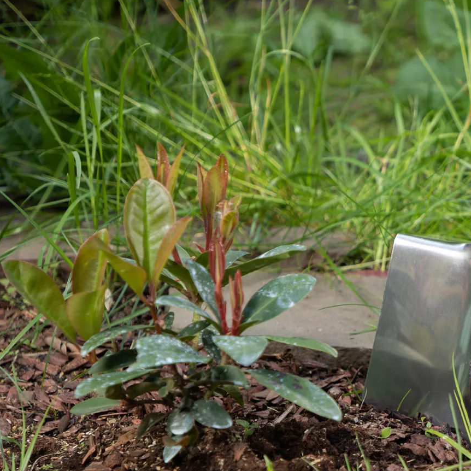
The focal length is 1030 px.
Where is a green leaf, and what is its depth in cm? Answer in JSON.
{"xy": [147, 221], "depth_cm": 80.9}
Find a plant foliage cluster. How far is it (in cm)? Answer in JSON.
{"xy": [196, 295], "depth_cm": 89.3}
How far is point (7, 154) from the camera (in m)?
1.402
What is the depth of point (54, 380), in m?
1.074
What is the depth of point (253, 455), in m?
0.878
